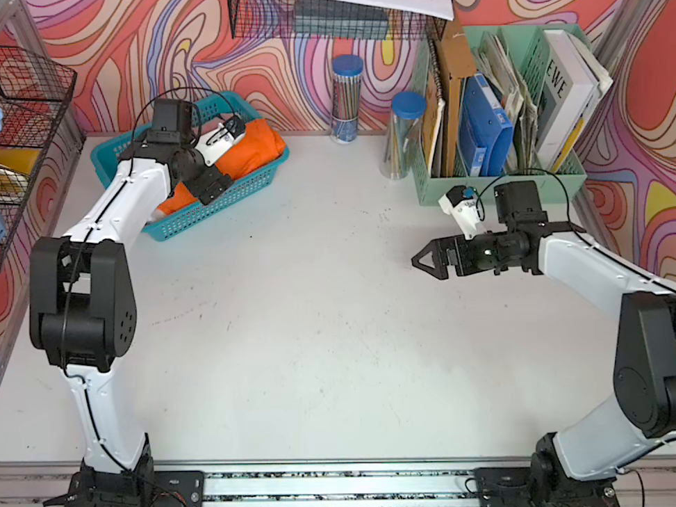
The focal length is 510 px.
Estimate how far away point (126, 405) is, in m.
0.620
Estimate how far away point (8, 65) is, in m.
0.956
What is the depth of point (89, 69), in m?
1.120
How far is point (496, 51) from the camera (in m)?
1.014
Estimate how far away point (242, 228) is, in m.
1.056
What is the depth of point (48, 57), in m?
1.077
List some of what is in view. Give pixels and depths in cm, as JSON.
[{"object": "brown cardboard folder", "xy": [455, 50], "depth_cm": 90.3}, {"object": "blue folder", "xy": [487, 131], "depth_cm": 97.2}]
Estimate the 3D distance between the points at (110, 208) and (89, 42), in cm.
62.2
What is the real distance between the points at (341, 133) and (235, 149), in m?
0.369
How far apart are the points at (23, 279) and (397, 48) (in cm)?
91.4
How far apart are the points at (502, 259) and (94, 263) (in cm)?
58.5
